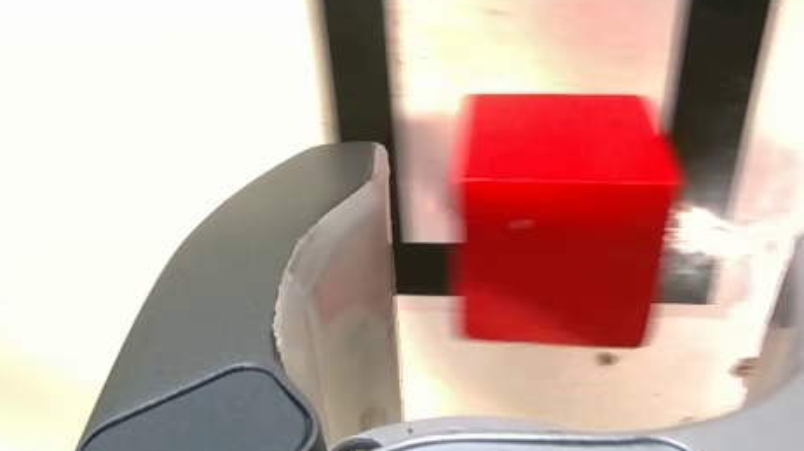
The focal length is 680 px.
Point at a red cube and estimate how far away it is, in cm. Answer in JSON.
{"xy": [569, 178], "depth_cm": 12.7}
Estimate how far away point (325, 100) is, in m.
0.167
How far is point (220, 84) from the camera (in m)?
0.169
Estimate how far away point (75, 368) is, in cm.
23.6
